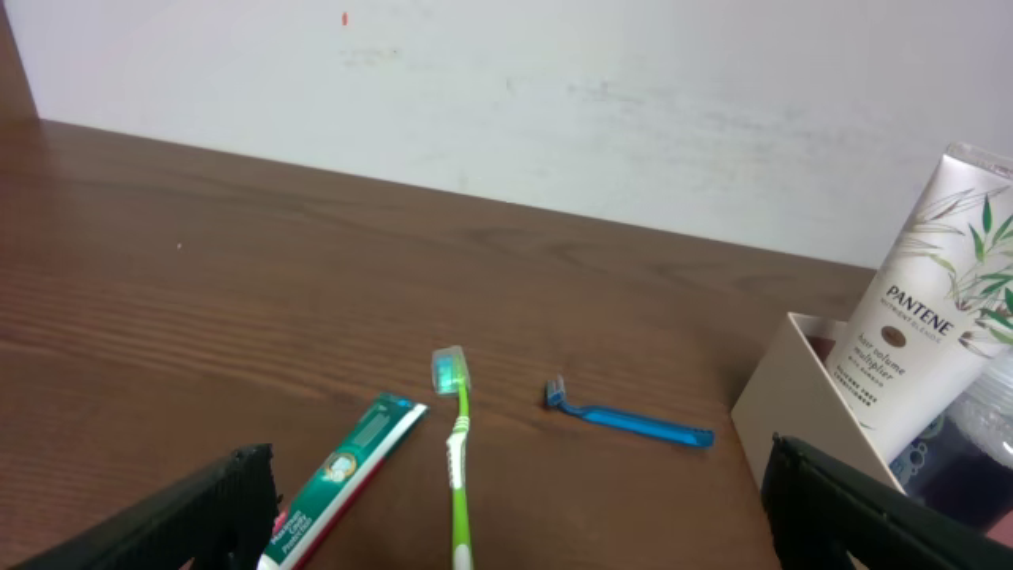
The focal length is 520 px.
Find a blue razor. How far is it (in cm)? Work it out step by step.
Position in the image: (662, 429)
Edge pixels: (546, 388), (707, 447)
Span in pixels = √((707 - 546)² + (447 - 388)²) = 171 px
Real span ≈ 11.0 cm
Distance = focal length × real span / span in pixels = 520 × 11.0 / 171 = 33.5 cm
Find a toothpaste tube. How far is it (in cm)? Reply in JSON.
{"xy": [304, 523], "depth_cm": 22.8}
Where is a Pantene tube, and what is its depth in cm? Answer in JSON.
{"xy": [929, 325], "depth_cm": 22.7}
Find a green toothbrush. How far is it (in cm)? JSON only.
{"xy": [451, 380], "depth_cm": 33.4}
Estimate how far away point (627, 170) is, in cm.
58.9
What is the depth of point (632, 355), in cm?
40.9
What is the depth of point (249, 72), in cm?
55.1
